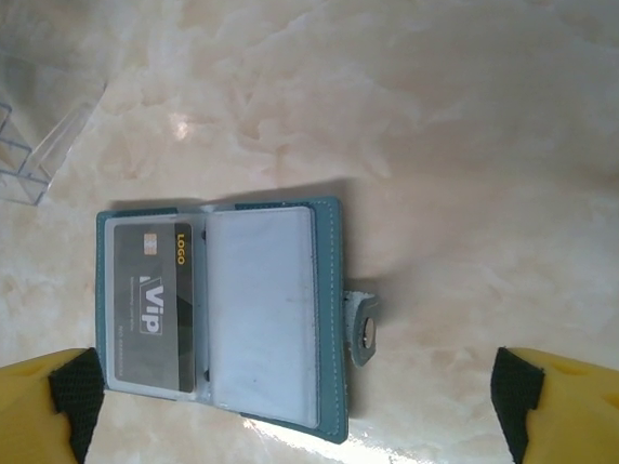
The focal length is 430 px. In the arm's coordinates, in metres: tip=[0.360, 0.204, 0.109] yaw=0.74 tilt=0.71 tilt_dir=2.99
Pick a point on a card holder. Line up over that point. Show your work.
Card holder: at (328, 317)
Where the gripper would land: (406, 308)
Gap right in the picture ≈ -0.029 m
Gap up in the picture ≈ -0.003 m
Picture right, in the arm's axes = (cos(yaw), sin(yaw)) = (cos(0.74), sin(0.74)) = (0.738, 0.674)
Picture up, in the arm's axes = (-sin(yaw), cos(yaw)) = (-0.674, 0.738)
Move = gap right × picture right + gap up × picture up = -0.029 × (0.738, 0.674) + (-0.003) × (-0.674, 0.738) = (-0.019, -0.022) m
Goal = tip + move = (0.360, 0.204) + (-0.019, -0.022) = (0.341, 0.182) m
Length of the move = √((-0.019)² + (-0.022)²) = 0.029 m
Lined up before the move (within 0.02 m)? 0.029 ≥ 0.02, so no
